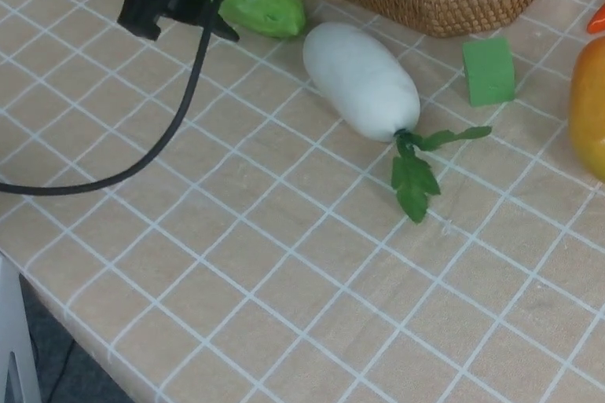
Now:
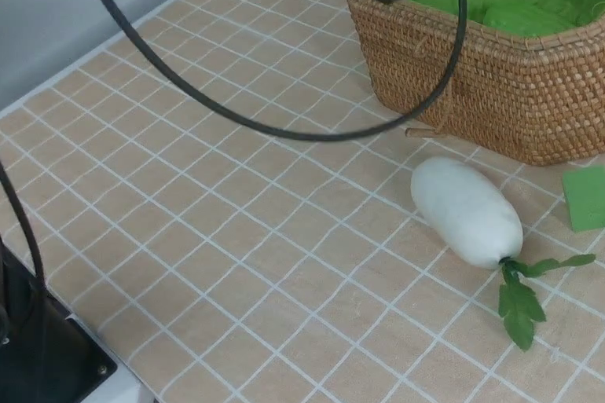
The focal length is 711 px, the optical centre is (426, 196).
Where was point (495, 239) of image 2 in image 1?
[391, 110]
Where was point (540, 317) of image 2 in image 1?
[435, 191]
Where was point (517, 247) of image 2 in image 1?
[413, 120]
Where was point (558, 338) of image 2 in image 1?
[451, 211]
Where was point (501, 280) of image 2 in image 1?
[396, 153]
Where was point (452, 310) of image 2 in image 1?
[345, 184]
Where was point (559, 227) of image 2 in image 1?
[457, 101]
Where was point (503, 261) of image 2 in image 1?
[398, 133]
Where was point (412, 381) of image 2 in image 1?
[300, 253]
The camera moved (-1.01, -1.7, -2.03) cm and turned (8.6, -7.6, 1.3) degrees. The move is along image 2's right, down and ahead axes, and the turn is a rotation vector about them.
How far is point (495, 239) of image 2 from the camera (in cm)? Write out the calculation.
In image 1: (391, 110)
Lens distortion: small
Corrected for the turn = (391, 110) rotated by (-8.6, 7.6, -1.3) degrees = (485, 217)
Shift in y = 217 - 239 = -22 px
Pixels from centre = 217 - 196 = 21 px
Depth = (focal length · move down - pixels from centre · move ahead) / shift = (711 · (-1.7) - 21 · (-2.03)) / (-22) = (-1208.7 - (-42.63)) / (-22) = -1166.07 / (-22) = 53.0 cm
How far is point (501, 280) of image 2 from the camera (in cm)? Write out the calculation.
In image 1: (396, 153)
Lens distortion: small
Corrected for the turn = (396, 153) rotated by (-8.6, 7.6, -1.3) degrees = (491, 260)
Shift in y = 260 - 280 = -20 px
Pixels from centre = 260 - 196 = 64 px
Depth = (focal length · move down - pixels from centre · move ahead) / shift = (711 · (-1.7) - 64 · (-2.03)) / (-20) = (-1208.7 - (-129.92)) / (-20) = -1078.78 / (-20) = 53.9 cm
